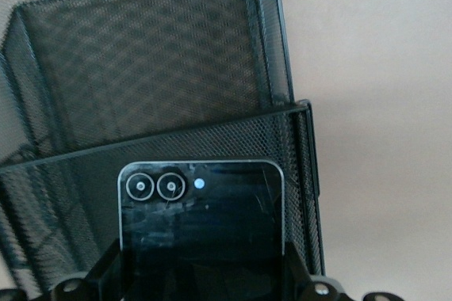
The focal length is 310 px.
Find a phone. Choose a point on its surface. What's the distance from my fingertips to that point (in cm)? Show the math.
Where the fingertips would meet: pixel (207, 253), depth ≈ 16.4 cm
Phone: pixel (202, 222), depth ≈ 14.2 cm
Forward = object depth - fingertip depth = 14.2 - 16.4 = -2.2 cm
Right of the fingertips ≈ -0.1 cm
Down from the fingertips ≈ -2.2 cm
Distance = sqrt(forward^2 + right^2 + down^2) = sqrt((-2.2)^2 + (-0.1)^2 + (-2.2)^2) = 3.1 cm
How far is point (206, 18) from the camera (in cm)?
34.6
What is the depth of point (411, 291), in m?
0.499
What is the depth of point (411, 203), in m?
0.455
